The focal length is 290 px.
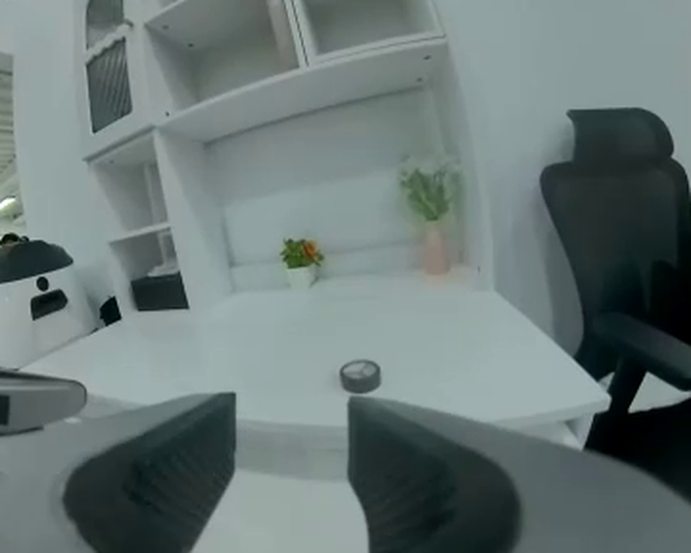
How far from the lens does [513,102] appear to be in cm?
68.1

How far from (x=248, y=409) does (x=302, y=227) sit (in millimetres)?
613

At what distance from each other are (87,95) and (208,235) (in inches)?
22.51

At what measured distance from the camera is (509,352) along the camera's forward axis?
1.194ft

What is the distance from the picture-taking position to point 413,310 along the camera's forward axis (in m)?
0.550

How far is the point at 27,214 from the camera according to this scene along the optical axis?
965 mm

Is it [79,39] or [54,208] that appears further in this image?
[54,208]

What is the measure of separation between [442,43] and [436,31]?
0.090 ft

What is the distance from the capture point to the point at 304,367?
39.8 cm

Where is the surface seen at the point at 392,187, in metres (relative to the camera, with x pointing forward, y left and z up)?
(0.790, -0.135, 0.247)

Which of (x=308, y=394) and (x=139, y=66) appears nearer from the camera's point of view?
(x=308, y=394)

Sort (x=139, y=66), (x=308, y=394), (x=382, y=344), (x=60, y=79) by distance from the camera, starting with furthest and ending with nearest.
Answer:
1. (x=60, y=79)
2. (x=139, y=66)
3. (x=382, y=344)
4. (x=308, y=394)

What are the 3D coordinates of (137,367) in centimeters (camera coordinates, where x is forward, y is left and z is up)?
(41.7, 35.8, -16.8)

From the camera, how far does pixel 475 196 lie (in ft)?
1.913

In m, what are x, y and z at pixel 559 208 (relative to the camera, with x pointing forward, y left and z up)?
(0.647, -0.536, 0.158)

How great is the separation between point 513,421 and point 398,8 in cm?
96.2

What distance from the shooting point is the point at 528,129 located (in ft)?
2.283

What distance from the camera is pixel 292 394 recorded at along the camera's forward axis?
13.29 inches

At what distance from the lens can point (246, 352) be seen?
1.517 ft

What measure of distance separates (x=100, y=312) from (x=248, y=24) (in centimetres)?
102.6

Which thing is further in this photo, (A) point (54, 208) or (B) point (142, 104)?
(A) point (54, 208)

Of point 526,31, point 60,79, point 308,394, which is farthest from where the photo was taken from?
point 60,79

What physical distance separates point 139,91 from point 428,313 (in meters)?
0.845
